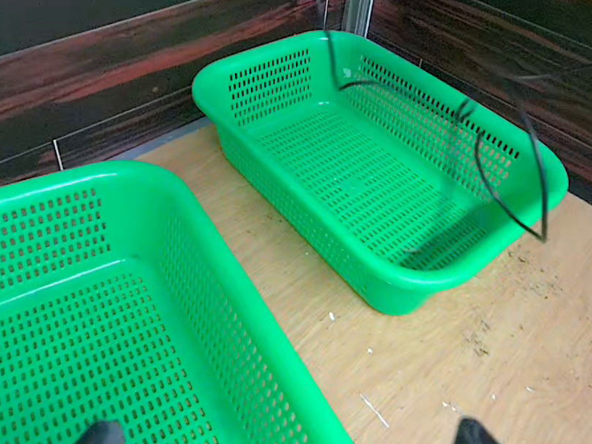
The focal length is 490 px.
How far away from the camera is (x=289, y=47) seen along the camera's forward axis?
0.612m

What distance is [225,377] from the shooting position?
1.261ft

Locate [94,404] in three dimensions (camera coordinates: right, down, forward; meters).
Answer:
(-0.155, 0.130, 0.384)

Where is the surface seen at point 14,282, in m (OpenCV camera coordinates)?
(-0.246, 0.048, 0.422)

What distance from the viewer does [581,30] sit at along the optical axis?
1.858 ft

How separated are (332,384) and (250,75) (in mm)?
352

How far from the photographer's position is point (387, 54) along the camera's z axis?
0.606 m

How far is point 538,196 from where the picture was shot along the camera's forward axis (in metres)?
0.487

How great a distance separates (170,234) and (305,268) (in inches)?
5.69

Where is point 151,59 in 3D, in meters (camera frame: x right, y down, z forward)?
(-0.174, -0.184, 0.564)

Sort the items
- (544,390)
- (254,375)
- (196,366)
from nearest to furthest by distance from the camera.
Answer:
(254,375)
(196,366)
(544,390)

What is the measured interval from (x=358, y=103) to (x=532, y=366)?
36.0 centimetres

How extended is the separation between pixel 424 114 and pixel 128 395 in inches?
16.99

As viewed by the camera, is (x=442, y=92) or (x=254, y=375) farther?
(x=442, y=92)

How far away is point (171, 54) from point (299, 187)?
270 millimetres

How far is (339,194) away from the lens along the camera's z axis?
57.0 centimetres

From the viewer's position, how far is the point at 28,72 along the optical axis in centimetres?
46.8

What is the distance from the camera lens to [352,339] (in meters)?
0.457

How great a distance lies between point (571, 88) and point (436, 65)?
0.187m

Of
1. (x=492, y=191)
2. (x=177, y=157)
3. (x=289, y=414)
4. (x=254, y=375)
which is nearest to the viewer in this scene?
(x=289, y=414)

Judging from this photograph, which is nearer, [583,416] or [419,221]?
[583,416]

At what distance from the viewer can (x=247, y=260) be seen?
503 mm

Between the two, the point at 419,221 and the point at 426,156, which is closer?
the point at 419,221
